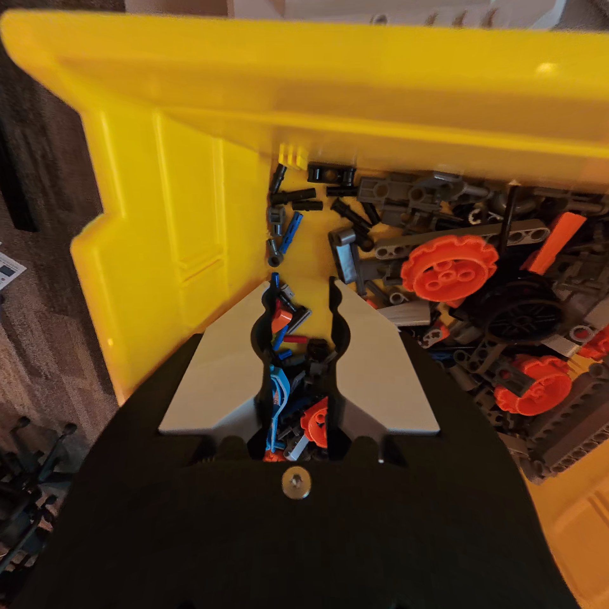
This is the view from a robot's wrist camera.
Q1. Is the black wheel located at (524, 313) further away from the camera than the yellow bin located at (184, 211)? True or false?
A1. True

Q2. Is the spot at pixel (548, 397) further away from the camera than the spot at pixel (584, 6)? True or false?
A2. True

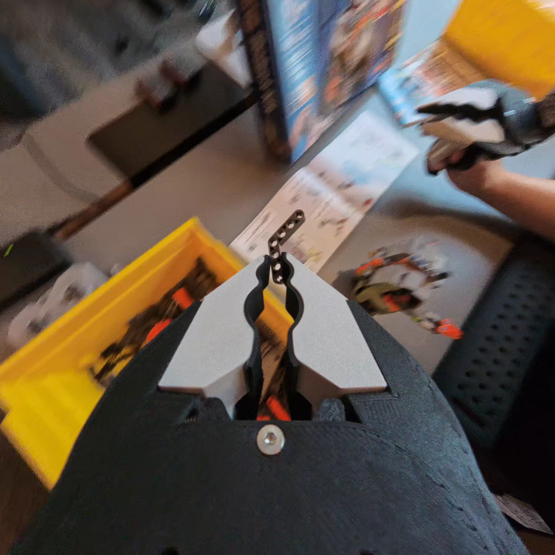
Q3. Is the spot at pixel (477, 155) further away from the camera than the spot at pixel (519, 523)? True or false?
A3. False

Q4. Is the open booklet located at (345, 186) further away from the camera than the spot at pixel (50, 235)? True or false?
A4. True

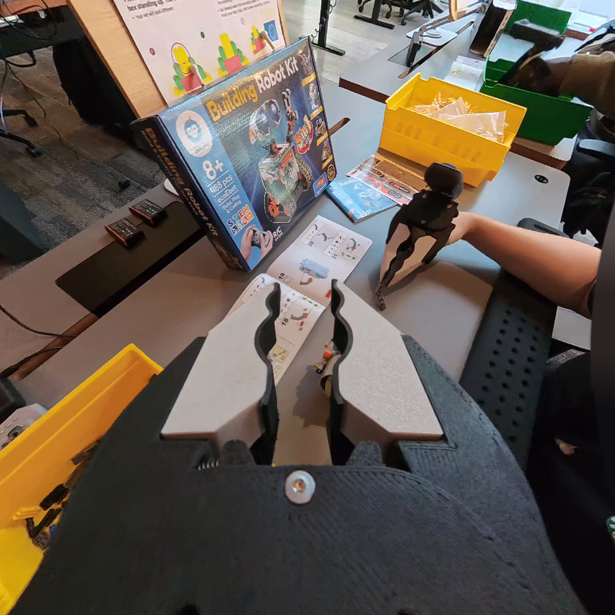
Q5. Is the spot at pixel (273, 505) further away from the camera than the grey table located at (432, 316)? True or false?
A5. False

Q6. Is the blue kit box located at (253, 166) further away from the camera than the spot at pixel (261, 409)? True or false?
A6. True

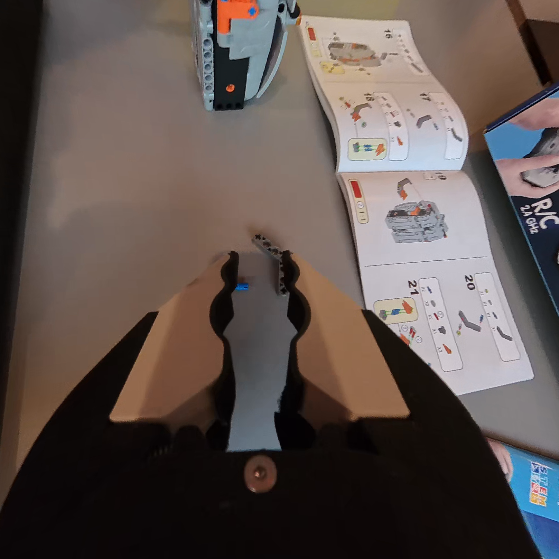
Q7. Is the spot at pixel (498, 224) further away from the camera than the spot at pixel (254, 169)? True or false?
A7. True

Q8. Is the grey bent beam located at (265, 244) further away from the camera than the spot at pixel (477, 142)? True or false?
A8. False

